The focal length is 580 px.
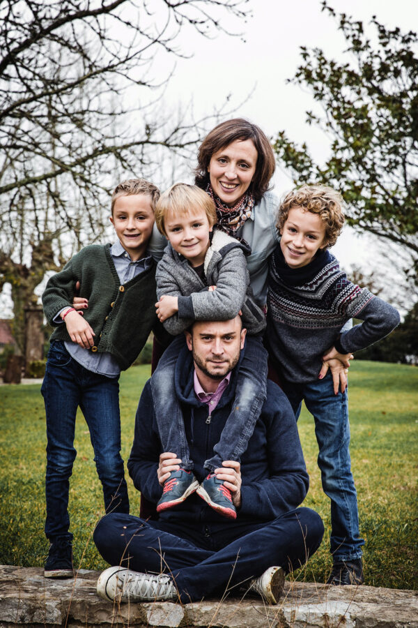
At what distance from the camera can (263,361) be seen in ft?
10.5

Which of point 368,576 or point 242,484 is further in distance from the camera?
point 368,576

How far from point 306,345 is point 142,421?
104 cm

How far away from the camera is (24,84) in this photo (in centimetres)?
759

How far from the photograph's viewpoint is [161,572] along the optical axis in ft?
8.94

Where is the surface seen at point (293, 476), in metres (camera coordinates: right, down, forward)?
(0.44, 0.84, 3.03)

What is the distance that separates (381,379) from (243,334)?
17.9 metres

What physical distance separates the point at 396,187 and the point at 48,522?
11.2m

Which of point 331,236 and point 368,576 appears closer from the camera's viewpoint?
point 331,236

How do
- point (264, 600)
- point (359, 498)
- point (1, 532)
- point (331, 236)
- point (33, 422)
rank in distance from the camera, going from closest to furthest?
point (264, 600)
point (331, 236)
point (1, 532)
point (359, 498)
point (33, 422)

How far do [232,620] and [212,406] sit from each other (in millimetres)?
1028

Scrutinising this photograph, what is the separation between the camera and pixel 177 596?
2709 mm

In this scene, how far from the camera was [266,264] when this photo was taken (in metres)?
3.33

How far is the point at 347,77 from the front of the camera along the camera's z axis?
1295 cm

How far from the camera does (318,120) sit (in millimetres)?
12422

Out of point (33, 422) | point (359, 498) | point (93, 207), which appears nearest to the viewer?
point (359, 498)

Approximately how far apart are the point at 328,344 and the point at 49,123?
625cm

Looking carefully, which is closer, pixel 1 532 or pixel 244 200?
pixel 244 200

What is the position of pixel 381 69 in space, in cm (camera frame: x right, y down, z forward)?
(390, -552, 1323)

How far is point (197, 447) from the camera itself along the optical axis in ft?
10.1

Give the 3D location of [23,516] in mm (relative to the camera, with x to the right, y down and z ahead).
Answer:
(-1649, 1798, 5195)

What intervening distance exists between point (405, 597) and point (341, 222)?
195cm

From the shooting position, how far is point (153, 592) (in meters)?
2.69
